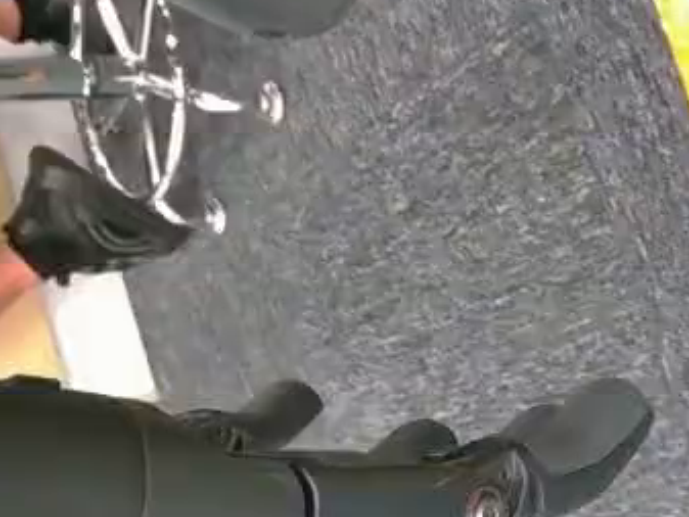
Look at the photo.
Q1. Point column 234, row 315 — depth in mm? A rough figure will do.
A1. about 1183 millimetres

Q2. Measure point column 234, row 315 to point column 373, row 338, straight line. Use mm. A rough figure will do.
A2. about 279 millimetres

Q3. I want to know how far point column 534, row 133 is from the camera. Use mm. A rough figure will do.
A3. about 747 millimetres

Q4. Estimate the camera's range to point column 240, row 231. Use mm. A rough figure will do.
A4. about 1131 millimetres

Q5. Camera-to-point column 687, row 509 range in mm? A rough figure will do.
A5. about 689 millimetres

